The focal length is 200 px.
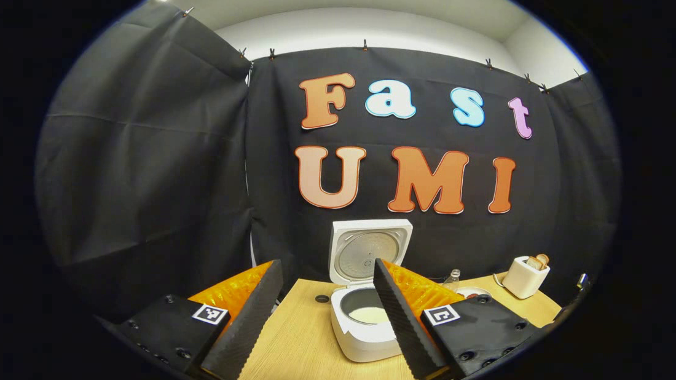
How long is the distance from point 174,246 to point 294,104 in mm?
914

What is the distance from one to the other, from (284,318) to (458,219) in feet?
2.811

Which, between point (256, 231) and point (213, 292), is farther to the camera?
point (256, 231)

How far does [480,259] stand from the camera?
76.5 cm

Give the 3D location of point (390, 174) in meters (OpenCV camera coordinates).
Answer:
(0.228, -0.076, 0.828)

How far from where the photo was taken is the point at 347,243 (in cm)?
49.5

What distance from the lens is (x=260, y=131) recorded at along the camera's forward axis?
942 mm

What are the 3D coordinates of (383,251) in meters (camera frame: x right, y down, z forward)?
(0.131, 0.202, 0.531)

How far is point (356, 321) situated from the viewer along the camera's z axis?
391 mm

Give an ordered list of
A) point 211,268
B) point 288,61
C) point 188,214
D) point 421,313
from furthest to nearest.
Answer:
point 288,61
point 211,268
point 188,214
point 421,313

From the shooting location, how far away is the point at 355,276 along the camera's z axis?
537 mm

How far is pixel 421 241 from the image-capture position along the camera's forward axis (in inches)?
32.34

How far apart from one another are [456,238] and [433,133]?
564 mm

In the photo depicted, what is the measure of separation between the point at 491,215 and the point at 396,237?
64.4 cm

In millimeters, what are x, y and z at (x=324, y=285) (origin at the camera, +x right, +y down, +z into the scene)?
(-55, 502, 810)

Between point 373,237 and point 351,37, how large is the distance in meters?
1.201

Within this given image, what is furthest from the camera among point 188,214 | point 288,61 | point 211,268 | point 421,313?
point 288,61

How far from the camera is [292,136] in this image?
92.2 cm

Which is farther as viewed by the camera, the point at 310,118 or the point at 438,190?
the point at 310,118

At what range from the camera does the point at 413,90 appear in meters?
0.780

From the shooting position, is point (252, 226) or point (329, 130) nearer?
point (329, 130)

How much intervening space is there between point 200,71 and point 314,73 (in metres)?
0.587

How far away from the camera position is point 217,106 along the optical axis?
0.727 meters
